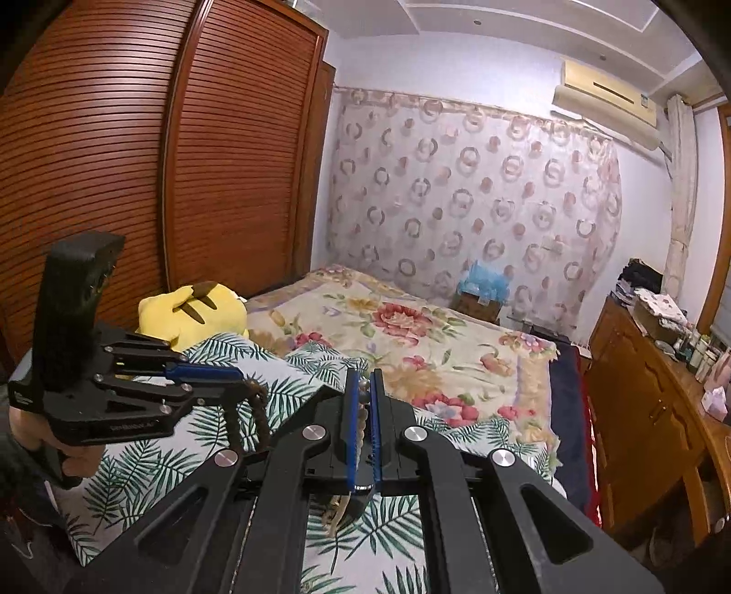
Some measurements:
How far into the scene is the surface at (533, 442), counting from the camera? 654 mm.
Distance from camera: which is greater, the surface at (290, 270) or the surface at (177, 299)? The surface at (290, 270).
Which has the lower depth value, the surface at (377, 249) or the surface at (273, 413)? The surface at (273, 413).
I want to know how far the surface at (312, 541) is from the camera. 218 mm.
